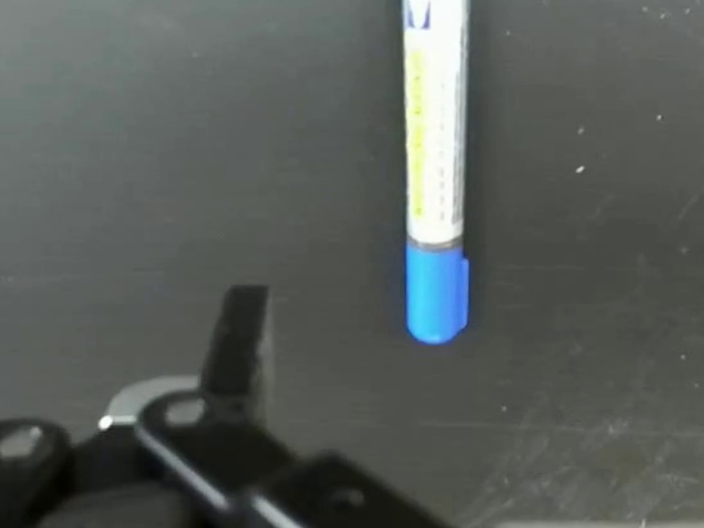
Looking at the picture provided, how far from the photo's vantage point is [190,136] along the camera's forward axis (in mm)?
290

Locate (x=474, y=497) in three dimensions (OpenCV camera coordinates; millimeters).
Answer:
(47, 89, 365)

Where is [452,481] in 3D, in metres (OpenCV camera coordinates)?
(0.038, 0.082, 0.361)

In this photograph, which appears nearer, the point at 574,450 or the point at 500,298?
the point at 500,298

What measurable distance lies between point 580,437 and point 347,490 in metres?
0.27

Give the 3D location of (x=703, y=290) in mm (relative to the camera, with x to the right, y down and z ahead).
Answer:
(120, 9, 321)

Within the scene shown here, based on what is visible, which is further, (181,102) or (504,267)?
(504,267)

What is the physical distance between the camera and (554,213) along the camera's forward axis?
1.002 feet

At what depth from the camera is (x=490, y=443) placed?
353mm

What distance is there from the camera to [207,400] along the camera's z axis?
120 mm

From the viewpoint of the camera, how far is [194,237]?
12.10 inches

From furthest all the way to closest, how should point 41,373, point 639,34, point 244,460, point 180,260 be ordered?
point 41,373, point 180,260, point 639,34, point 244,460

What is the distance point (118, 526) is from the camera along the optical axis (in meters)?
0.11

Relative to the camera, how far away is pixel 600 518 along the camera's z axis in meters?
0.37

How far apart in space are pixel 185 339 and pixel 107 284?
1.30 inches

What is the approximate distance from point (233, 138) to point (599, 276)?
0.428 feet

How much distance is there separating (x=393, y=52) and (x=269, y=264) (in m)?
0.08

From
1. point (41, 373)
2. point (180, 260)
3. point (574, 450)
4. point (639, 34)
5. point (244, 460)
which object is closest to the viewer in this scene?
point (244, 460)

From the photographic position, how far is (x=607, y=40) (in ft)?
0.91

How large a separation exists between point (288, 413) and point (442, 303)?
77mm

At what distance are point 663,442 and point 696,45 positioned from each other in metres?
0.15

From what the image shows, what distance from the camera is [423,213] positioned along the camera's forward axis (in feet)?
0.94

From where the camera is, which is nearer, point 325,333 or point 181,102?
point 181,102
